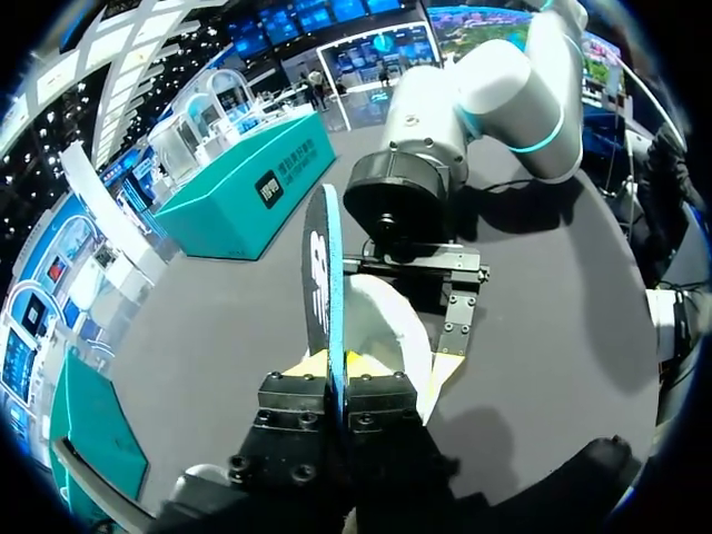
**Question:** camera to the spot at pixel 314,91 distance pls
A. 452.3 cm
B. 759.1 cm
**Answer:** A.

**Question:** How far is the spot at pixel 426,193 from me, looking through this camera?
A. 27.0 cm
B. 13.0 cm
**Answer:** B.

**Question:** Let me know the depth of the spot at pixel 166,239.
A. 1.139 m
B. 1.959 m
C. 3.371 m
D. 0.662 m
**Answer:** C.

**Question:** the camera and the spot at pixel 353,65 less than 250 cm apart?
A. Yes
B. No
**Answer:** B.

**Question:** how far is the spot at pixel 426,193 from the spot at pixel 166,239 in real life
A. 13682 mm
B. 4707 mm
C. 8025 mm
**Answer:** B.

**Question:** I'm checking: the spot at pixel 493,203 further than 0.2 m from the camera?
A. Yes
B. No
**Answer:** A.

